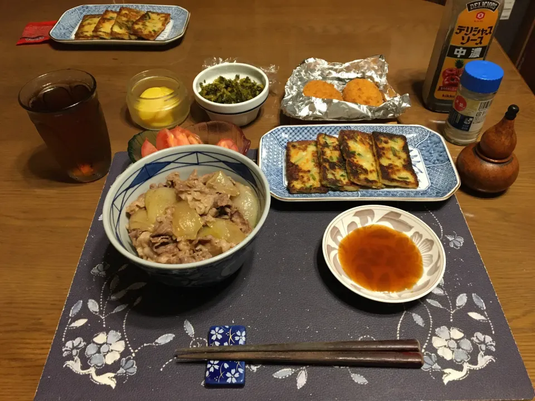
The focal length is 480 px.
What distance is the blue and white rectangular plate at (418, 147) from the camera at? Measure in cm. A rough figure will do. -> 60
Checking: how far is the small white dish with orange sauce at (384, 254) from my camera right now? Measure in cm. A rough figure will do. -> 49
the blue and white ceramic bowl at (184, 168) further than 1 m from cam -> Nope
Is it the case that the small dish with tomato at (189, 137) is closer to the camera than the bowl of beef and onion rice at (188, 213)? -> Nope
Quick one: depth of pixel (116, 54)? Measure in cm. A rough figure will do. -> 81
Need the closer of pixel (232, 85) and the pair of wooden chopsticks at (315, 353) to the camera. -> pair of wooden chopsticks at (315, 353)
